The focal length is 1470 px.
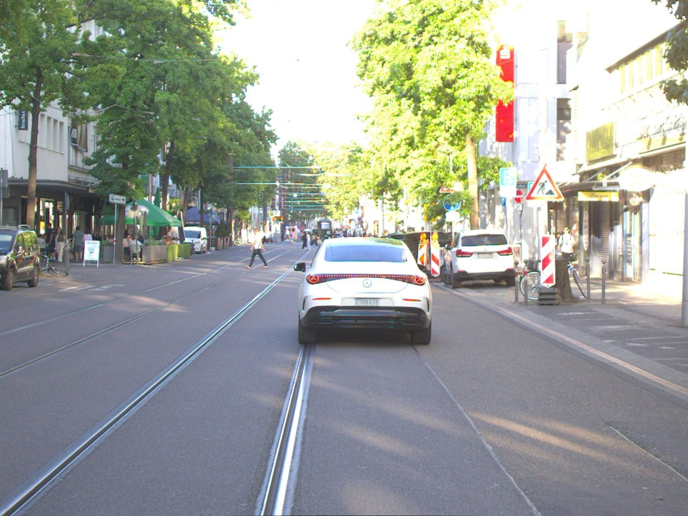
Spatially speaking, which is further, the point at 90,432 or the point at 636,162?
the point at 636,162

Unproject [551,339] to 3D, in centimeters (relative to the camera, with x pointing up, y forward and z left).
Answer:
(-121, 2198, -310)

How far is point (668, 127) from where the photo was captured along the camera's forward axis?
38623 mm

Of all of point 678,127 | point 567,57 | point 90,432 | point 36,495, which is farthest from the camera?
point 567,57

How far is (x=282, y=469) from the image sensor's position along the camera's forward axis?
379 inches

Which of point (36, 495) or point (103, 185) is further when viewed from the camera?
point (103, 185)

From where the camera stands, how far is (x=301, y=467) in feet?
31.5

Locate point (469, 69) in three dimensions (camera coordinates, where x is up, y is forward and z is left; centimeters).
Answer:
(620, 4890, -418)

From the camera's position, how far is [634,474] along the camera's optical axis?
31.6 ft

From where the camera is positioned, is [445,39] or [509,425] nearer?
[509,425]

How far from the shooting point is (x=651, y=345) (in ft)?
68.2

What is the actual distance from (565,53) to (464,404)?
2120 inches

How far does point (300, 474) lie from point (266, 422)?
2.58m

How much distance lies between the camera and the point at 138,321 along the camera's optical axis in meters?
24.8

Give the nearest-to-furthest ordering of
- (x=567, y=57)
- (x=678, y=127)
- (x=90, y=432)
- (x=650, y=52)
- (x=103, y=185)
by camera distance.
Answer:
1. (x=90, y=432)
2. (x=678, y=127)
3. (x=650, y=52)
4. (x=567, y=57)
5. (x=103, y=185)

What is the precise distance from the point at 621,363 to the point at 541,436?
23.6 feet

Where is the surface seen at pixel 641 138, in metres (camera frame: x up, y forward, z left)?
(3.41, 42.48, -8.58)

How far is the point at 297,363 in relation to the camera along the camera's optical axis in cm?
1709

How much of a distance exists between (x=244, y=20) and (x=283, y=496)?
6386 centimetres

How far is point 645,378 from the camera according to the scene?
1633cm

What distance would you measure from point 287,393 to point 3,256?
92.1 ft

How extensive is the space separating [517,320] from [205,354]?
9.22m

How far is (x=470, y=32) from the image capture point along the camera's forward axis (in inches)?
1967
